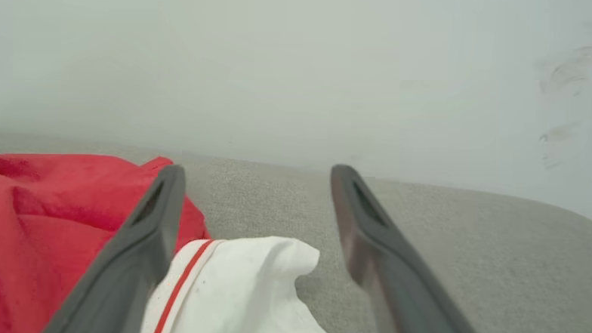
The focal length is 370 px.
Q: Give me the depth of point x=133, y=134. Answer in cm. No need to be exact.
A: 62
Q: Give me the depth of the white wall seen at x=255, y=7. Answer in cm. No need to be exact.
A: 51
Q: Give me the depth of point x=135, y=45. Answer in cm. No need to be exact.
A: 54
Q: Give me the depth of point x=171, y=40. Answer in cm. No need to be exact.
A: 54
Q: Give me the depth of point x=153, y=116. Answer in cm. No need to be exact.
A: 60
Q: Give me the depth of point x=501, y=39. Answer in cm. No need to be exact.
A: 51
